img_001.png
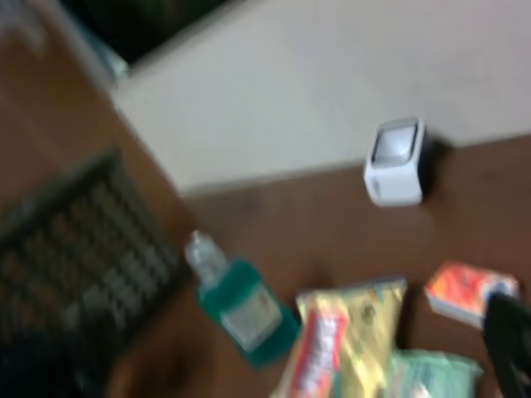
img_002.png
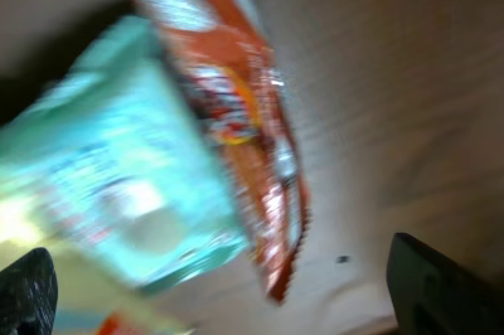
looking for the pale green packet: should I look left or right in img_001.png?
right
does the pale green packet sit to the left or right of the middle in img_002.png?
left
